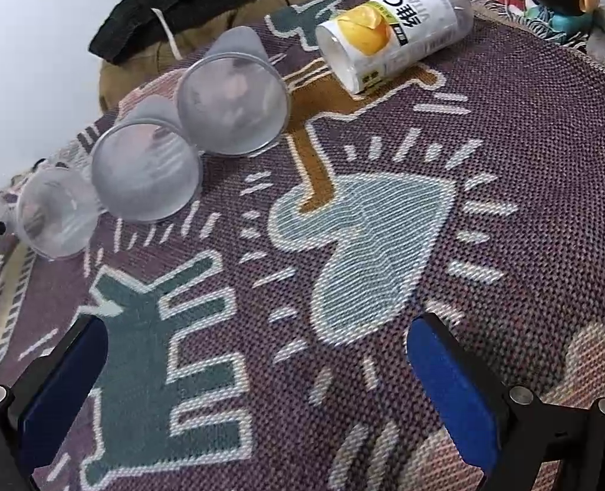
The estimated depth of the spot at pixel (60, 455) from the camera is 0.179 metres.
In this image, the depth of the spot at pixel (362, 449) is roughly 0.131 metres.
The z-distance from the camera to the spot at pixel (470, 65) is 0.241 metres.
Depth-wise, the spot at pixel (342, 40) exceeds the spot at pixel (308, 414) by 0.077 metres.
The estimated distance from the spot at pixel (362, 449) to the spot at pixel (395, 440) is 0.014 metres.
